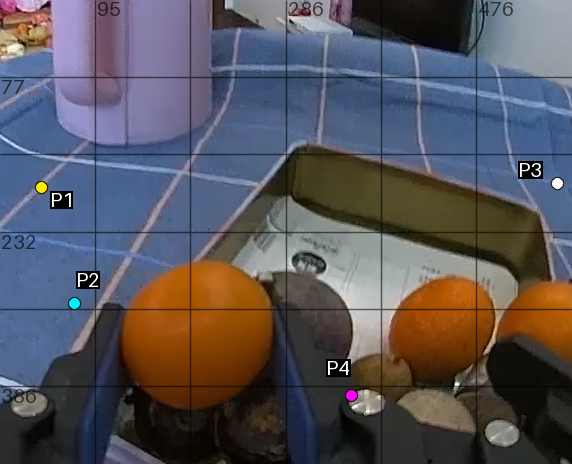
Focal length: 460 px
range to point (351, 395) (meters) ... 0.08
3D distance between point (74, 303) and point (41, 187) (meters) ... 0.11
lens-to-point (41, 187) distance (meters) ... 0.27
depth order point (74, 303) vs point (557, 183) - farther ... point (557, 183)
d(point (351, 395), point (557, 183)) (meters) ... 0.37
